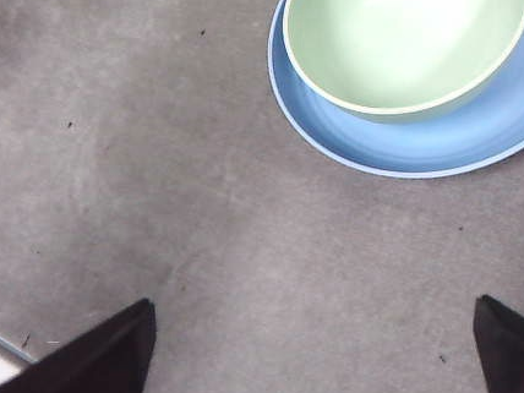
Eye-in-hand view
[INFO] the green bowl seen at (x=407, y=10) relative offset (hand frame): right: 6.1 centimetres, up: 4.6 centimetres and forward: 28.1 centimetres
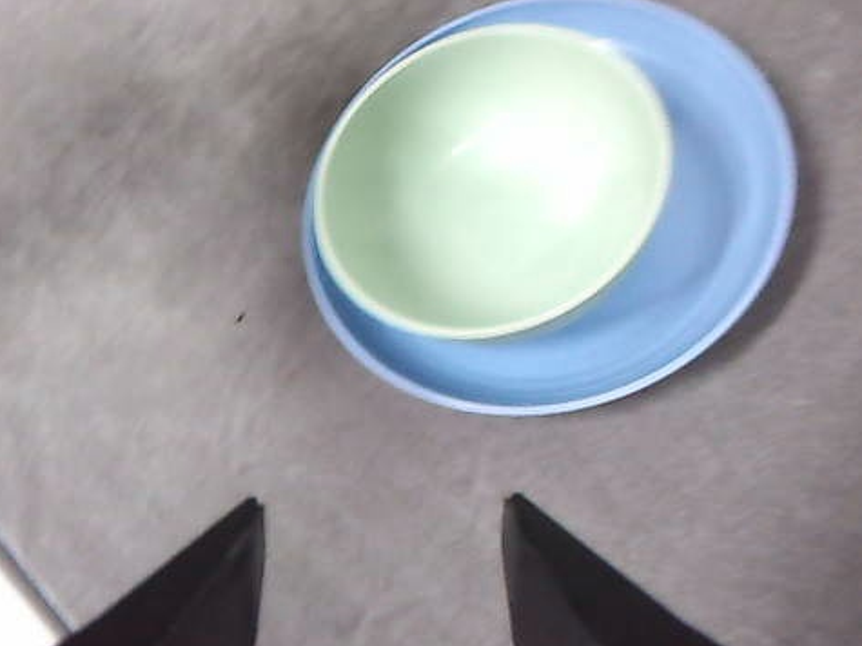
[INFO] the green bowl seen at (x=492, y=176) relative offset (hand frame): right: 5.1 centimetres, up: 0.2 centimetres and forward: 26.4 centimetres
